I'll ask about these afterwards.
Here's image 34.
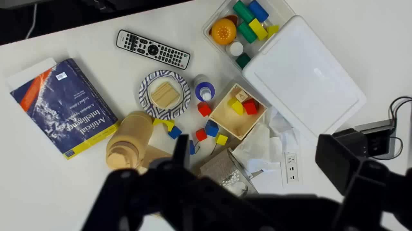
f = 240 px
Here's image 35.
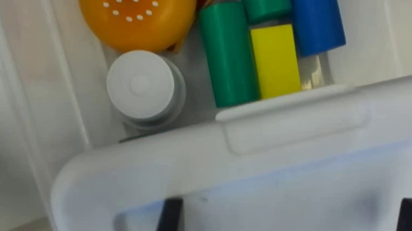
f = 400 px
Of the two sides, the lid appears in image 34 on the right.
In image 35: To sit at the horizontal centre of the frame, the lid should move right.
